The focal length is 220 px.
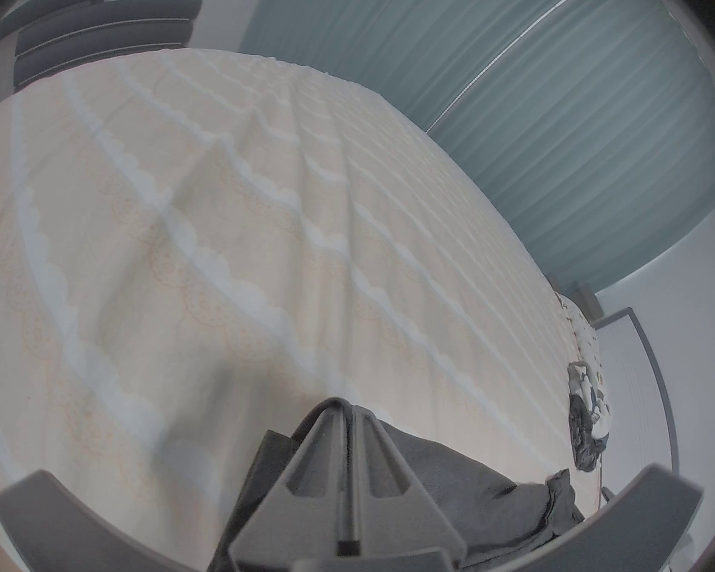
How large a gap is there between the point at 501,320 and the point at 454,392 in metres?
0.194

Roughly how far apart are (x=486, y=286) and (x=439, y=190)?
225 mm

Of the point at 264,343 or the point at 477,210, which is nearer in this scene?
the point at 264,343

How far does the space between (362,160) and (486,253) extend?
0.299 m

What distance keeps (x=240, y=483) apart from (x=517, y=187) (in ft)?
5.350

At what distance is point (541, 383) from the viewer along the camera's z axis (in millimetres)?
313

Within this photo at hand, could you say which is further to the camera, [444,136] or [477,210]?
[444,136]

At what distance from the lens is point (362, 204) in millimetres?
217

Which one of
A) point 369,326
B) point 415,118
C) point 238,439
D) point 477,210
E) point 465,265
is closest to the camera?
point 238,439

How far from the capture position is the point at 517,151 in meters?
1.003

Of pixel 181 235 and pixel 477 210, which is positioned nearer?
pixel 181 235

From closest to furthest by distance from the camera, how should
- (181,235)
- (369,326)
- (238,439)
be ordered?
(238,439)
(181,235)
(369,326)

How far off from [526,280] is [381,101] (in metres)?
0.858

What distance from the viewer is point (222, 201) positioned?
0.127 metres

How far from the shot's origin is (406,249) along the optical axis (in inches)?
8.82

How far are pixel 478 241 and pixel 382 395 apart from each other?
1.305 ft

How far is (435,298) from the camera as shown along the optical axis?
0.700ft

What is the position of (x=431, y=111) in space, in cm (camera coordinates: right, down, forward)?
(44.3, -103.3, 107.8)

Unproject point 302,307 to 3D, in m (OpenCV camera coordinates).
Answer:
(-0.032, 0.012, 0.125)

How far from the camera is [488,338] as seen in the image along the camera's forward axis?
24.5cm

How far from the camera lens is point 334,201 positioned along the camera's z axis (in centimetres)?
18.7

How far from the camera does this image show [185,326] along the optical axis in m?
0.085

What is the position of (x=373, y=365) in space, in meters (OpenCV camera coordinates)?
(0.010, 0.051, 0.135)
